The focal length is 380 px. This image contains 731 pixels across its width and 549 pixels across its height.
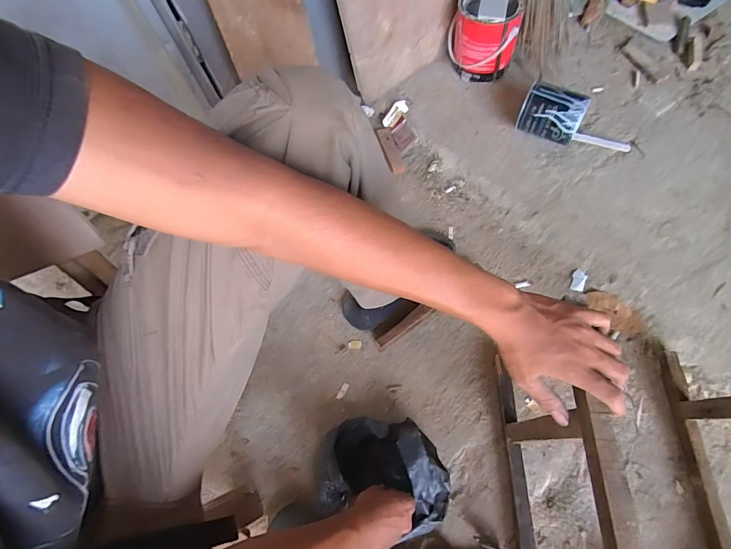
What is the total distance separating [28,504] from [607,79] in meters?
1.235

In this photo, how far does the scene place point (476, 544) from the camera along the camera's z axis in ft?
1.929

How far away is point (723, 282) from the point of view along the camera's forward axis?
674 mm

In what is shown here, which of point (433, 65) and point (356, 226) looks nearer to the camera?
point (356, 226)

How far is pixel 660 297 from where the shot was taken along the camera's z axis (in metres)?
0.679

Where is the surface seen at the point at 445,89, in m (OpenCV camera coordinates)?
(0.210, -0.478, 0.961)

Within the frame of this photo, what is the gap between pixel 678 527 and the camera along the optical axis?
0.568 metres

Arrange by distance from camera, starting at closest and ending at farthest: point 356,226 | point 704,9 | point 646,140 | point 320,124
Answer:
1. point 356,226
2. point 320,124
3. point 646,140
4. point 704,9

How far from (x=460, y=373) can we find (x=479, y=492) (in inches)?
7.66

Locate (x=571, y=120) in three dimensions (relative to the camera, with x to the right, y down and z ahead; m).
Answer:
(0.438, -0.327, 0.770)

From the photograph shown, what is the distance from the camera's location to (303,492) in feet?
2.155

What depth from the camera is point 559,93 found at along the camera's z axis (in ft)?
2.557

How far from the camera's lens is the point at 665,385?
63.3cm

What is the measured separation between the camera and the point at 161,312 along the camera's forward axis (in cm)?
35.8

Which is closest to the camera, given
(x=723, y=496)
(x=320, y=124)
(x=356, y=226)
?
(x=356, y=226)

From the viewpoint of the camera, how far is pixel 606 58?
950 mm

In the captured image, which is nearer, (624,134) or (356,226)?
(356,226)

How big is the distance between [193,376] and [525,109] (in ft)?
2.715

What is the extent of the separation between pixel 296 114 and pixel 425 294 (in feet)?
0.600

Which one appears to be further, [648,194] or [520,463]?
[648,194]

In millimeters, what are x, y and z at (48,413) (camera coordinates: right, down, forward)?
(-201, 89, 260)

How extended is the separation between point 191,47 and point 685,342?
1108 millimetres

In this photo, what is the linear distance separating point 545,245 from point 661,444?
405 millimetres
